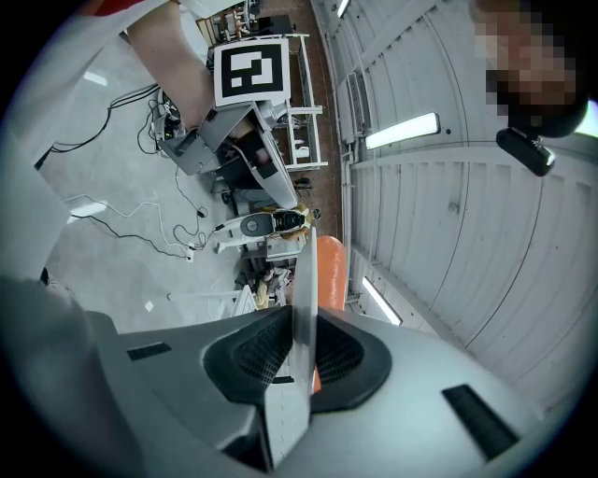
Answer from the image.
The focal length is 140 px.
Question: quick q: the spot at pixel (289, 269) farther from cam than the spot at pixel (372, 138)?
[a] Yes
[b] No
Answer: a

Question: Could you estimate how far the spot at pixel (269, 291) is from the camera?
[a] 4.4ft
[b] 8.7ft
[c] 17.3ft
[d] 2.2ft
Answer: b

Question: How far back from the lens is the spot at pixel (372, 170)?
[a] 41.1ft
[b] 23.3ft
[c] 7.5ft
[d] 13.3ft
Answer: c

